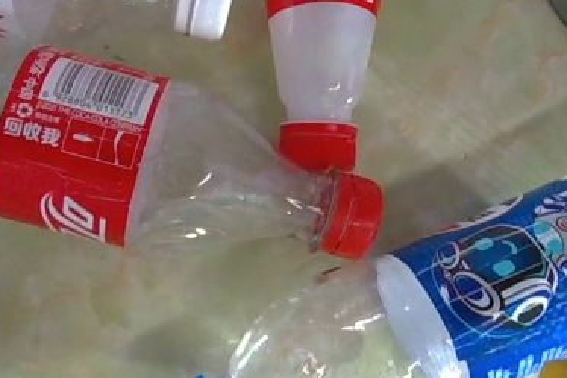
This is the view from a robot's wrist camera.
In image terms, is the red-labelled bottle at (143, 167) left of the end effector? yes
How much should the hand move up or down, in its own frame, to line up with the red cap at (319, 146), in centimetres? down by 3.2 cm
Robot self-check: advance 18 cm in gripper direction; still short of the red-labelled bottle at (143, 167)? no
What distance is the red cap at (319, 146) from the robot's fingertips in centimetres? around 13.9 cm
